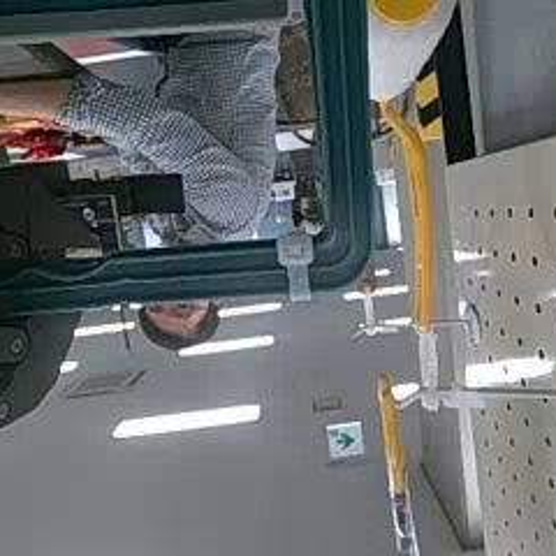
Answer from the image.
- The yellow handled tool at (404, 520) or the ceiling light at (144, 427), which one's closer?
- the yellow handled tool
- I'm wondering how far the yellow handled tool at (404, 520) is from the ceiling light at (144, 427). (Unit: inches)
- approx. 142.3 inches
